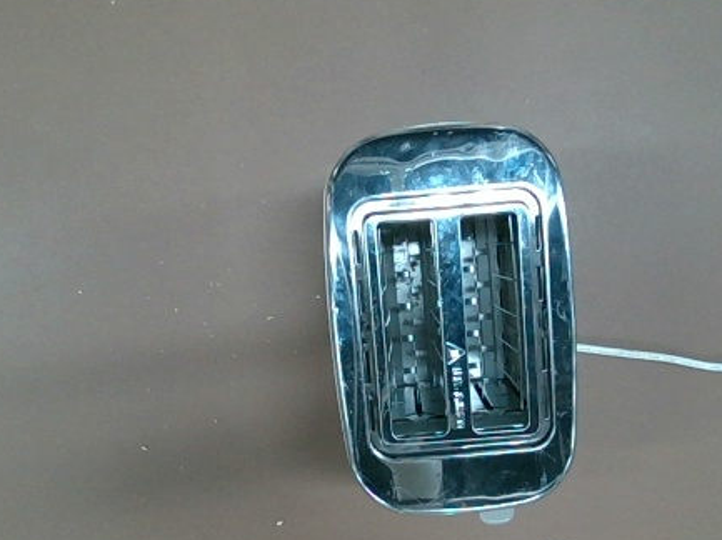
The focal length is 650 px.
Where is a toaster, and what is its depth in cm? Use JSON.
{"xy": [449, 340], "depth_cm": 41.4}
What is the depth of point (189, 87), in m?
0.568
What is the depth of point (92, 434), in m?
0.602
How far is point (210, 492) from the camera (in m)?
0.609
